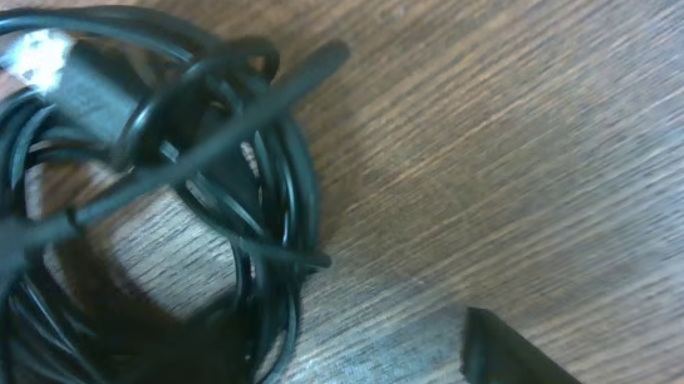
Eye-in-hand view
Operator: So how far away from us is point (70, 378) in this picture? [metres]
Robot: 0.11 m
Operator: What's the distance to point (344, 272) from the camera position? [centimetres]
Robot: 11 cm
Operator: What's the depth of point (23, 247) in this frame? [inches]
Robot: 4 in
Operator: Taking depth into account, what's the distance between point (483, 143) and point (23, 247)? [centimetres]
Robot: 11 cm
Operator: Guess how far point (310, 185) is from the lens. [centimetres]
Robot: 9 cm
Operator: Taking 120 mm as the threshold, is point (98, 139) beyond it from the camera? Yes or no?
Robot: no
